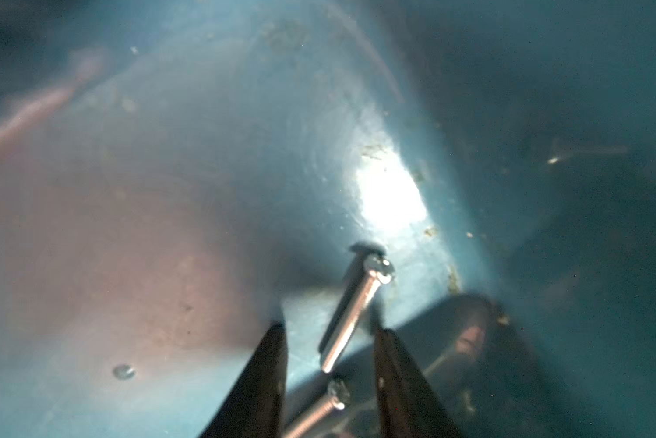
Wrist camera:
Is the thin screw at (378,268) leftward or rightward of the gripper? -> right
